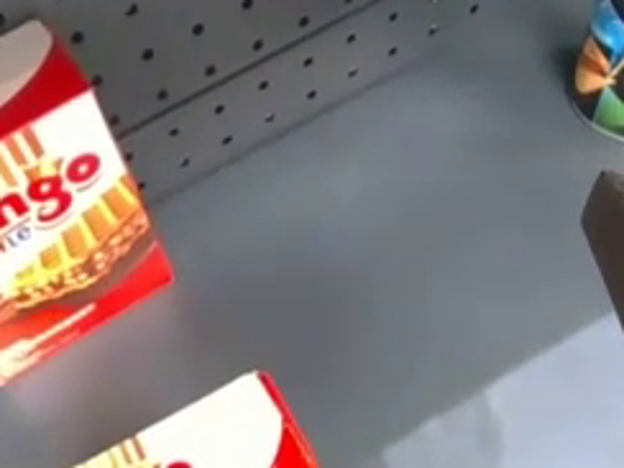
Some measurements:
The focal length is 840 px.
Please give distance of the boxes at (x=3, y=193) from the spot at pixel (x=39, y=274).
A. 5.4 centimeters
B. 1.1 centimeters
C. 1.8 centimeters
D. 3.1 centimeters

A. 5.4 centimeters

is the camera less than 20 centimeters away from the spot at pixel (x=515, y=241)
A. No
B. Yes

A. No

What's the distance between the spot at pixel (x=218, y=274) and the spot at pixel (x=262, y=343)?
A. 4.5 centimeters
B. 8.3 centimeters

A. 4.5 centimeters

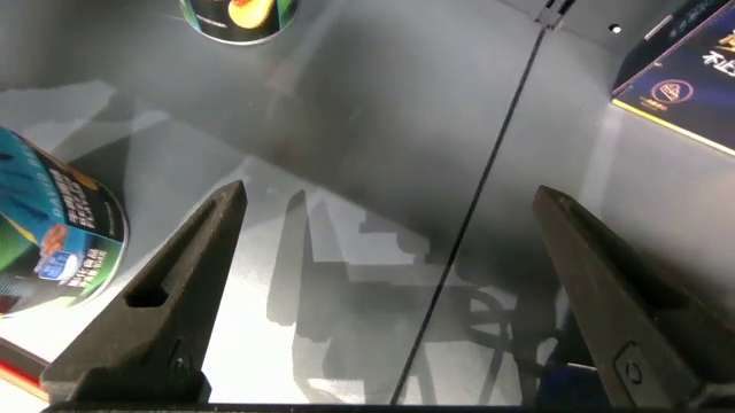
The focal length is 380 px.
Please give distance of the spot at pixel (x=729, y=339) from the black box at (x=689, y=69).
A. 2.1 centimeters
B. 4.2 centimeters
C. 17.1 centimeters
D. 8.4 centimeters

C. 17.1 centimeters

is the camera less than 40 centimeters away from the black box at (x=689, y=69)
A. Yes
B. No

A. Yes

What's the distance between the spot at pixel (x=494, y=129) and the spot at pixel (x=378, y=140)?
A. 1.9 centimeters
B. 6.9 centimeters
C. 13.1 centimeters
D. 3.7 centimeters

B. 6.9 centimeters

